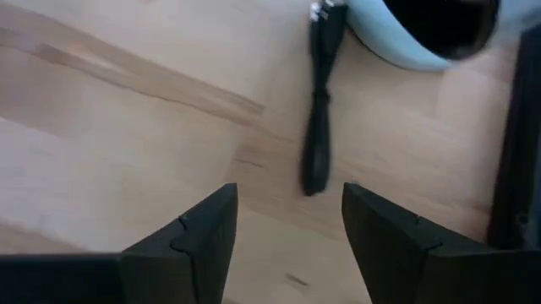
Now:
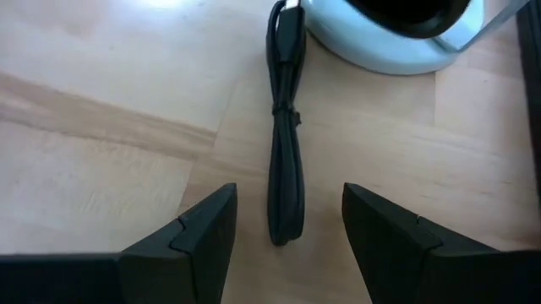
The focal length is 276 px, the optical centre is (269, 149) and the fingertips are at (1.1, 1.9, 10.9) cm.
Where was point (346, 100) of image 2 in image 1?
[369, 86]
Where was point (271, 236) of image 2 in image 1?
[303, 190]
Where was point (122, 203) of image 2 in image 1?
[192, 154]
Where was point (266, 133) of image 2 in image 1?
[303, 109]
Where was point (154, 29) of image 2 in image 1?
[210, 4]
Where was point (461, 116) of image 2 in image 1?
[457, 111]
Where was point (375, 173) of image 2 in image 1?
[384, 150]
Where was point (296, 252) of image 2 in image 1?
[321, 201]
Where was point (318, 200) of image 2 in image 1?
[339, 166]
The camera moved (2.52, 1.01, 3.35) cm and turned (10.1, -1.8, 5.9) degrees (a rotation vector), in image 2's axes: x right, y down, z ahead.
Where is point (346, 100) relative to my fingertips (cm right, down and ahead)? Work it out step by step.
In image 1: (369, 86)
Lens distortion: small
Without the rotation = (369, 86) rotated by (-10.1, 1.8, -5.9) degrees = (372, 125)
Shift in x = 372 − 346 = 26 px
Pixels from centre = 372 − 269 = 103 px
Depth = (focal length × move right − pixels from centre × move ahead) / shift = (276 × 2.52 − 103 × 3.35) / 26 = (695.52 − 345.05) / 26 = 350.47 / 26 = 13.5 cm
Right of the camera = (x − centre x) × depth / focal length = (346 − 269) × 13.5 / 276 = 3.8 cm
Down from the camera = (y − centre y) × depth / focal length = (100 − 149) × 13.5 / 276 = -2.4 cm
Offset = (right, down, depth) − fingertips = (3.8, -2.4, 13.5) − (1.1, 1.9, 10.9) = (2.7, -4.3, 2.6) cm
Between the fingers? no
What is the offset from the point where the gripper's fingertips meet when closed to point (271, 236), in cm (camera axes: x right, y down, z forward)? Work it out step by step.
In image 1: (303, 190)
Lens distortion: small
Without the rotation = (303, 190) rotated by (-10.1, 1.8, -5.9) degrees = (320, 237)
Shift in x = 320 − 271 = 49 px
Pixels from centre = 320 − 269 = 51 px
Depth = (focal length × move right − pixels from centre × move ahead) / shift = (276 × 2.52 − 51 × 3.35) / 49 = (695.52 − 170.85) / 49 = 524.67 / 49 = 10.7 cm
Right of the camera = (x − centre x) × depth / focal length = (271 − 269) × 10.7 / 276 = 0.1 cm
Down from the camera = (y − centre y) × depth / focal length = (236 − 149) × 10.7 / 276 = 3.4 cm
Offset = (right, down, depth) − fingertips = (0.1, 3.4, 10.7) − (1.1, 1.9, 10.9) = (-1.0, 1.5, -0.2) cm
Between the fingers? maybe
